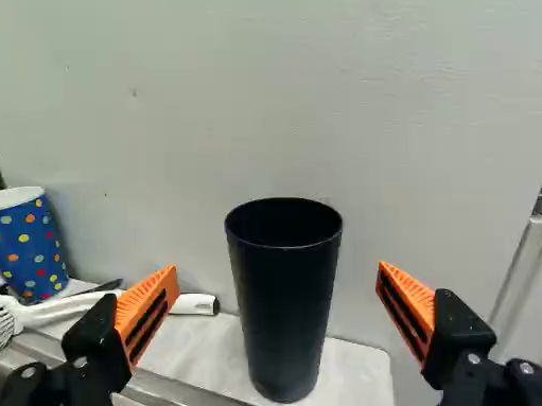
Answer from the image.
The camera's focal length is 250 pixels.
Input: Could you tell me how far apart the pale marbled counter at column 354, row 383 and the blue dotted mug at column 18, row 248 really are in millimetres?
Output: 413 millimeters
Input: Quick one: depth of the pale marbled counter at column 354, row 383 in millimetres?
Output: 235 millimeters
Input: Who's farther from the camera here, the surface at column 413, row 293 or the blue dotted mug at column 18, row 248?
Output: the blue dotted mug at column 18, row 248
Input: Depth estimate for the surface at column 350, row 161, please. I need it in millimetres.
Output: 215 millimeters
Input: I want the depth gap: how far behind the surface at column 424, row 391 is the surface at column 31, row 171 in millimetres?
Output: 75 millimeters
